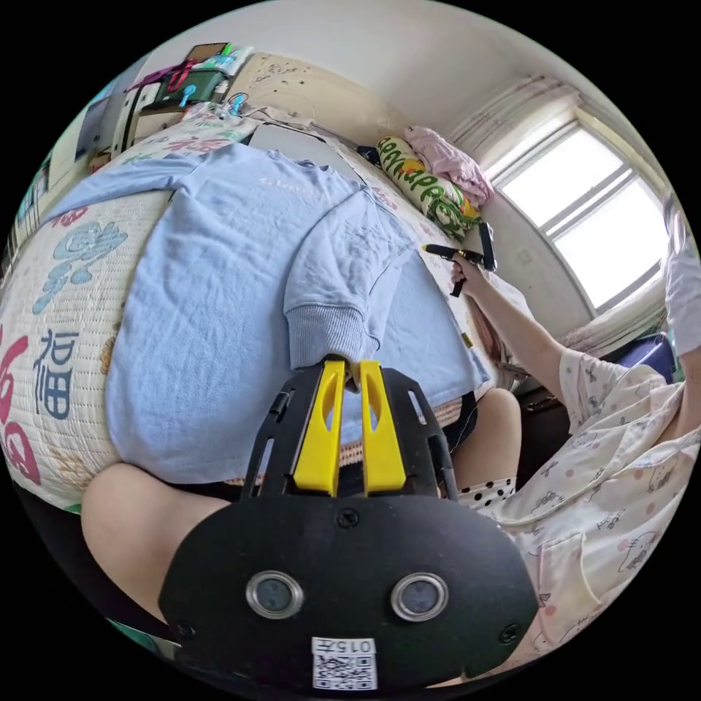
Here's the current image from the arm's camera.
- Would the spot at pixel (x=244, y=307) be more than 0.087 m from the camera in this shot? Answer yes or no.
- Yes
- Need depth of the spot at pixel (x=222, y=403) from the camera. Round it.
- 0.17 m
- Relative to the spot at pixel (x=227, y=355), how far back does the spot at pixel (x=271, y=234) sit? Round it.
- 0.10 m
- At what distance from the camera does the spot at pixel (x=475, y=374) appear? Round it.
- 0.46 m
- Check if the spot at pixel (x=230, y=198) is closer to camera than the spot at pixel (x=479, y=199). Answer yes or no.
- Yes
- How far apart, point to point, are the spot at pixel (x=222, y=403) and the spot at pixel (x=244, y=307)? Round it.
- 0.11 m
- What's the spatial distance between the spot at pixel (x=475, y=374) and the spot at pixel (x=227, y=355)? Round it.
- 0.52 m
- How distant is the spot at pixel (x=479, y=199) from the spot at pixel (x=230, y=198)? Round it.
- 1.86 m
